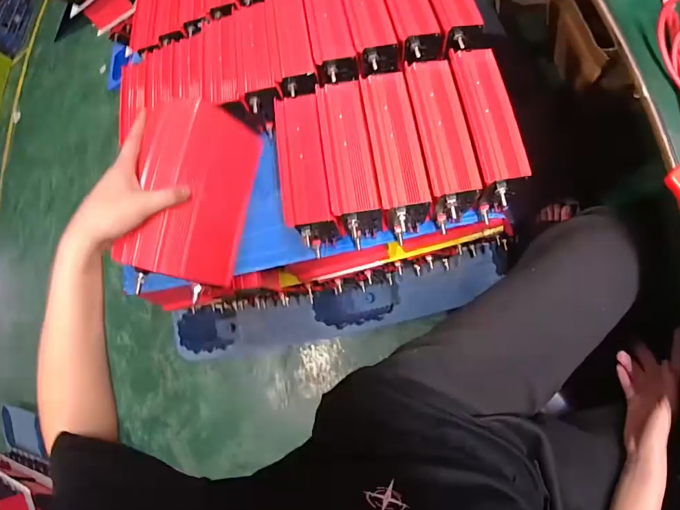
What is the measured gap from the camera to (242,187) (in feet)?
1.767

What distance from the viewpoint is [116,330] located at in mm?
1461

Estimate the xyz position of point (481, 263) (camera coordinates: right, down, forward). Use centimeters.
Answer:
(32.4, 2.3, 94.1)

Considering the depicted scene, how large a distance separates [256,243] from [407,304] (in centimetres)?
40.9

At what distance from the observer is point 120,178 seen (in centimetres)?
39.1

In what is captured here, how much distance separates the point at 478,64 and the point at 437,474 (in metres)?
0.517

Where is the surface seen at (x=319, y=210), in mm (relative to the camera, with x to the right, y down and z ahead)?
(-28, -62, 590)

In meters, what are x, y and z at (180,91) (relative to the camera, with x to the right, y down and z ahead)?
(-0.295, -0.286, 0.687)

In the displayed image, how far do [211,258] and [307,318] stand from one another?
2.320ft

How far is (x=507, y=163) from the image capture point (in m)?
0.508

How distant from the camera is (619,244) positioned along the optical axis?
46.0 cm

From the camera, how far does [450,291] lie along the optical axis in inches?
37.39

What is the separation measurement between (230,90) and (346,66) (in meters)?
0.201

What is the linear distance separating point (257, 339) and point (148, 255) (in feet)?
2.594

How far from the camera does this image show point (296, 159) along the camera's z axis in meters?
0.601

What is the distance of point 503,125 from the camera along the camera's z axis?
51.1 centimetres

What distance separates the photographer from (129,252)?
0.437 meters
